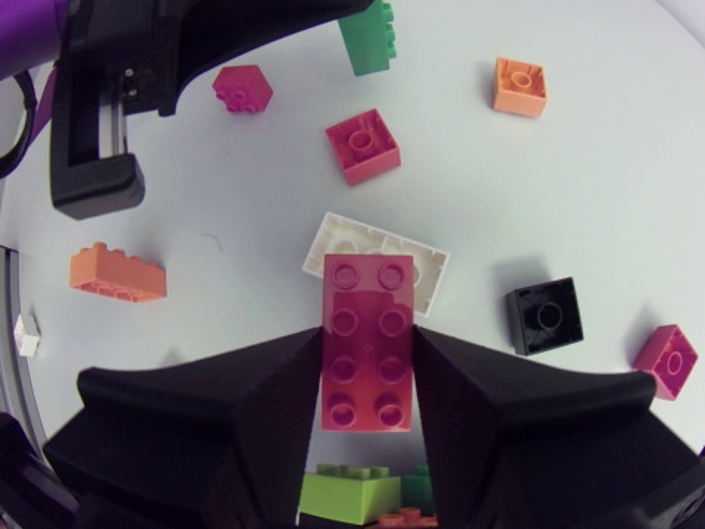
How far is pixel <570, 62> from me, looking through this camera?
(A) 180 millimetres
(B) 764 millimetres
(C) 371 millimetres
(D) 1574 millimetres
A

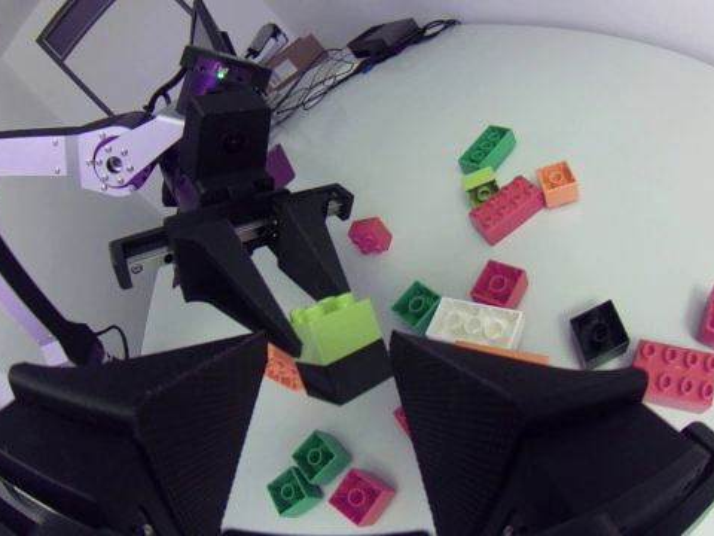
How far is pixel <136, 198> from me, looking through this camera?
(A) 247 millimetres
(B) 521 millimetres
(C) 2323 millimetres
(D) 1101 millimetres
C

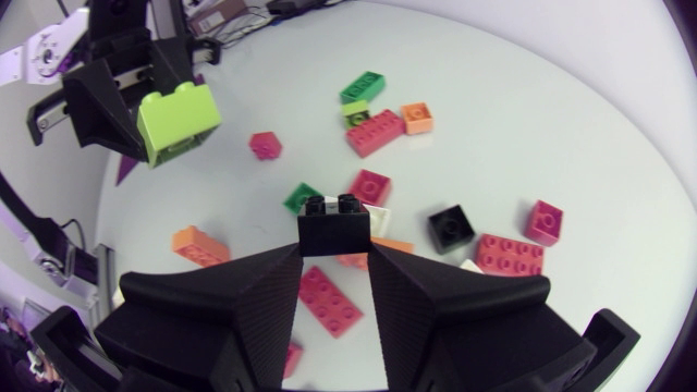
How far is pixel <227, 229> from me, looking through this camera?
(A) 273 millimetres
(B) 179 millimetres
A

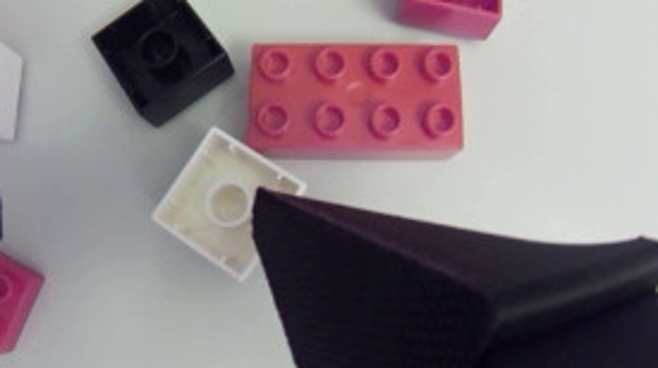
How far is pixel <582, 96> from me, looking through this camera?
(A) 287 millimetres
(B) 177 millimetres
B

